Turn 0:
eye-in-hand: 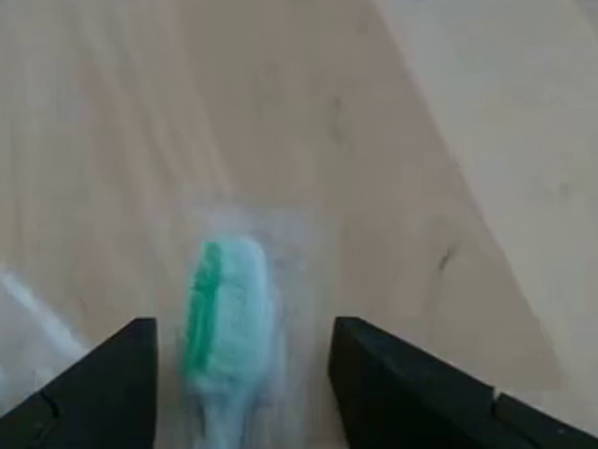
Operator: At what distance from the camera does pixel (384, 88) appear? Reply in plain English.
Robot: I'd estimate 5.4 in.
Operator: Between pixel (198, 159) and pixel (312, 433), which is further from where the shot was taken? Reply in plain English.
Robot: That's pixel (198, 159).
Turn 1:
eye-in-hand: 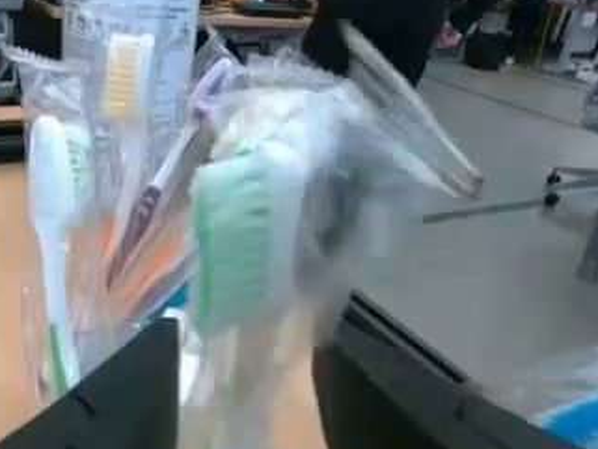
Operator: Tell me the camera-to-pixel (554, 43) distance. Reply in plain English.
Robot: 225.2 in.
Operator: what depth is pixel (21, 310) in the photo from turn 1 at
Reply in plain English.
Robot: Somewhere near 13.7 in.
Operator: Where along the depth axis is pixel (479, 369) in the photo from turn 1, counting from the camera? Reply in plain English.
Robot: 74.5 in, roughly.
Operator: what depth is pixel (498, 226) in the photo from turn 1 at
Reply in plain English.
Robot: About 116.6 in from the camera.
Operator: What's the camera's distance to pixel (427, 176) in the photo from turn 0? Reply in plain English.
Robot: Approximately 5.0 in.
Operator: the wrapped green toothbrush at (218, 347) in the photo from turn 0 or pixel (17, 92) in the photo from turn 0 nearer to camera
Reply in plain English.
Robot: The wrapped green toothbrush at (218, 347) in the photo from turn 0, by the look of it.
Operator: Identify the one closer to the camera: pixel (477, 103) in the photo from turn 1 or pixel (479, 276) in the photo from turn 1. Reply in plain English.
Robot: The nearer one is pixel (479, 276) in the photo from turn 1.
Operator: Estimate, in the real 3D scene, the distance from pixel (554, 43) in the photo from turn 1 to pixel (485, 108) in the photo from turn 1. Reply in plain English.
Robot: About 52.5 in apart.
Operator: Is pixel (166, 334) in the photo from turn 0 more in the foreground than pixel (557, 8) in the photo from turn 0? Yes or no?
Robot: Yes.
